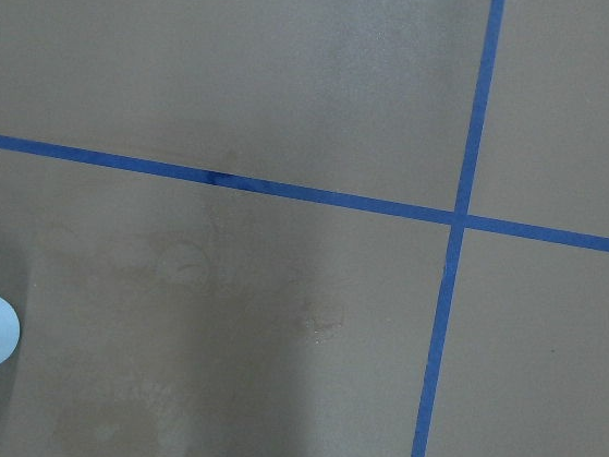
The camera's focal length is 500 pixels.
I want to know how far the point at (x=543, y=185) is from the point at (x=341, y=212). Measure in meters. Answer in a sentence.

The vector from the point at (x=543, y=185) to the point at (x=341, y=212) has a length of 0.151 m.

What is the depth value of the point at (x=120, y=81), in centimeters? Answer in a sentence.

The point at (x=120, y=81) appears at a camera distance of 39.7 cm.

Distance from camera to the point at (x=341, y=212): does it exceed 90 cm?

No

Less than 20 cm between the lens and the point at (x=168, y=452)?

No

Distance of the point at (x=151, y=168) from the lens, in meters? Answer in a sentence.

The point at (x=151, y=168) appears at a camera distance of 0.392 m.

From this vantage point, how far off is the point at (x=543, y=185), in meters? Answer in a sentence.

In this image, the depth of the point at (x=543, y=185) is roughly 0.375 m.

